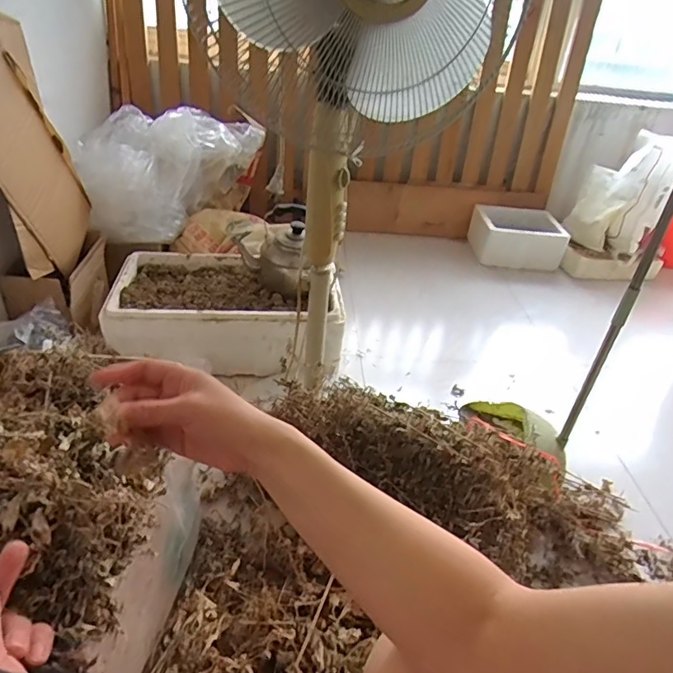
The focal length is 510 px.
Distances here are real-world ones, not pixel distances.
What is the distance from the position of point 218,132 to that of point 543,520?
1440mm

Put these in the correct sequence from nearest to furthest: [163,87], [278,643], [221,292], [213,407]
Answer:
[213,407]
[278,643]
[221,292]
[163,87]

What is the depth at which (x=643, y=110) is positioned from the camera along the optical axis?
2172mm

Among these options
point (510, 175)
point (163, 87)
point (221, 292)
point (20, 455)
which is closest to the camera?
point (20, 455)

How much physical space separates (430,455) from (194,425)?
621 mm

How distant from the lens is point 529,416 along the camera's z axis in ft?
3.946

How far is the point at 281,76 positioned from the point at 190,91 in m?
1.474

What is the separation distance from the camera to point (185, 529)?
797 mm

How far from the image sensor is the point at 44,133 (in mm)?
1287

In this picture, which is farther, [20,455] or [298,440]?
[20,455]

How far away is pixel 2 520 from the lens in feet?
1.511

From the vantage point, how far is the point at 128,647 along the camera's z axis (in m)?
0.602

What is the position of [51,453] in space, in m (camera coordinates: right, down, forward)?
(-0.304, 0.124, 0.544)

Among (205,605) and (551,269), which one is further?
(551,269)

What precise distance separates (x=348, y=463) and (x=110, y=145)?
1.235 metres

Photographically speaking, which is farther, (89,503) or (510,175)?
(510,175)

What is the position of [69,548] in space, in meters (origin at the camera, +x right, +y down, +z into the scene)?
(-0.255, 0.203, 0.488)

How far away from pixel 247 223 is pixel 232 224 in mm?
50

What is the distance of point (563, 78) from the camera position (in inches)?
80.42

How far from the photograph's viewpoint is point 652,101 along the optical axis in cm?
214.7

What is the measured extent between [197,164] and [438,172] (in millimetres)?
1009

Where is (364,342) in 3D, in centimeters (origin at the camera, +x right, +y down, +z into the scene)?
(11.8, 2.6, 210.6)

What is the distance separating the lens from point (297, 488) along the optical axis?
0.409 m
